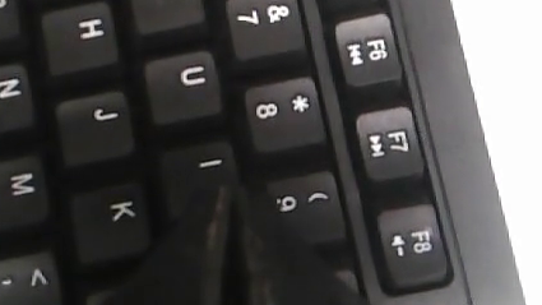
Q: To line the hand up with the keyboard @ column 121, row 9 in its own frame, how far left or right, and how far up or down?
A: 0.022 m to the left; 0.043 m up
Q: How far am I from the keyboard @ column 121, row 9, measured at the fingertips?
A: 0.056 m
